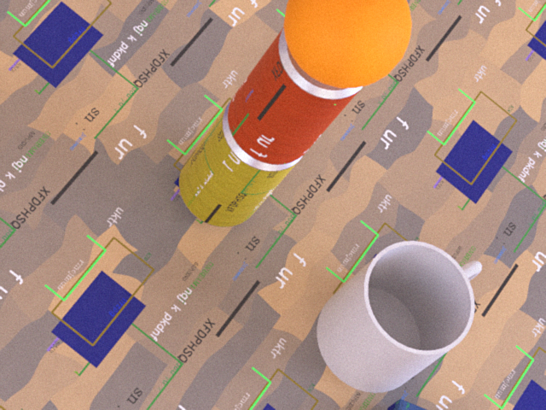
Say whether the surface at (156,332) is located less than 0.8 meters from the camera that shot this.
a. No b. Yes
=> a. No
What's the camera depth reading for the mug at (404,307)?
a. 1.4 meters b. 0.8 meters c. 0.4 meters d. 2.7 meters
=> a. 1.4 meters
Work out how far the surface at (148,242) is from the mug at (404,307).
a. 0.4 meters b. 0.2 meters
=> b. 0.2 meters
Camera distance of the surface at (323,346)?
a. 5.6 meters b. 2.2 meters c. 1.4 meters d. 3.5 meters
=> c. 1.4 meters
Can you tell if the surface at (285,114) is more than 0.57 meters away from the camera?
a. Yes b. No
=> a. Yes
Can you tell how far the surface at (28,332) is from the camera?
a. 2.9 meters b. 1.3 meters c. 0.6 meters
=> b. 1.3 meters
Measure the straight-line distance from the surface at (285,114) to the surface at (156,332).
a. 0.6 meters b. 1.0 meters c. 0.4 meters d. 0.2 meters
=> d. 0.2 meters
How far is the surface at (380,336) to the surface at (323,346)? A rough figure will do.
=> 0.1 meters
